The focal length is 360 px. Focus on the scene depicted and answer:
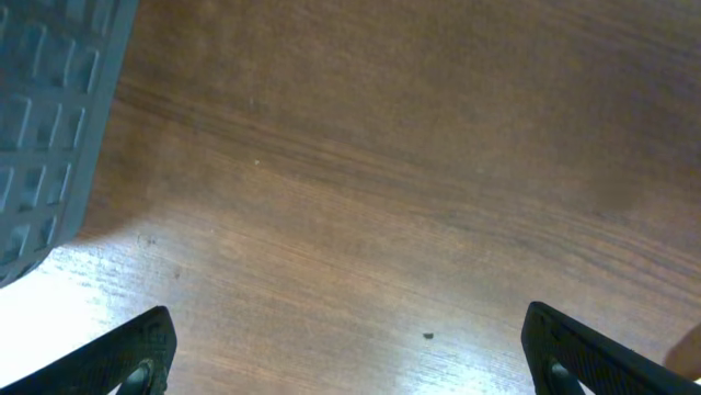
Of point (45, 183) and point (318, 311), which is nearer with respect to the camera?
point (45, 183)

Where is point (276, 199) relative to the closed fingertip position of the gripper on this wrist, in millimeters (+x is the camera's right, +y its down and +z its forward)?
(-58, -33, 185)

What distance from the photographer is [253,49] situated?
10.58 inches

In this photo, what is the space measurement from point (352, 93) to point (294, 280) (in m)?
0.15

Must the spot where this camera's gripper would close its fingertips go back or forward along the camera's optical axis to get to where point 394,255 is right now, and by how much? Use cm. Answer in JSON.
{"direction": "forward", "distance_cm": 19.2}

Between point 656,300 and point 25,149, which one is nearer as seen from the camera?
point 25,149

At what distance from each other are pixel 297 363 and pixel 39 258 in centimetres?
19.8

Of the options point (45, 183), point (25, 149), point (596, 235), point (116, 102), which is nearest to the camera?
point (25, 149)

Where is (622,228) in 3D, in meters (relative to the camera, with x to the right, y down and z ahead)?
(0.224, 0.025, 0.291)

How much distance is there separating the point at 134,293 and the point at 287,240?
0.430 feet

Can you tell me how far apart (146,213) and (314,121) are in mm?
151

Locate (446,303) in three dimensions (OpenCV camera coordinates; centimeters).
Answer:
(7.8, 8.6, 29.2)

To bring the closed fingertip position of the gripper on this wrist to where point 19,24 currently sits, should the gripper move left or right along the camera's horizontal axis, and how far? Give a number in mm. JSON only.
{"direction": "left", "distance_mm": 148}

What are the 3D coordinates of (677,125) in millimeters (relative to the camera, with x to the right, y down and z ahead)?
(263, -59, 284)

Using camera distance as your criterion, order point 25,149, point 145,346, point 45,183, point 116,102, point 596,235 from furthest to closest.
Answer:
point 596,235, point 116,102, point 45,183, point 25,149, point 145,346

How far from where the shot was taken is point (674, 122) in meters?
0.28

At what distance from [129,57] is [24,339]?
24.1 cm

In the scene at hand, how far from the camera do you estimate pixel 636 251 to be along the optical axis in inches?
11.54

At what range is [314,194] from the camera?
280mm

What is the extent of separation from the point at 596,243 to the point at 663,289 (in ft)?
0.24

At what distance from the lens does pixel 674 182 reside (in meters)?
0.29

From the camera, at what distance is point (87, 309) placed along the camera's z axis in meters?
0.28

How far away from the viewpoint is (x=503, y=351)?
29.8 cm

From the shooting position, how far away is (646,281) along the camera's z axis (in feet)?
0.97

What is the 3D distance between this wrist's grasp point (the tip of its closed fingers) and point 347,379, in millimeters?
233

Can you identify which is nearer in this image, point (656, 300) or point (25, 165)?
point (25, 165)

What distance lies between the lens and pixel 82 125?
0.23m
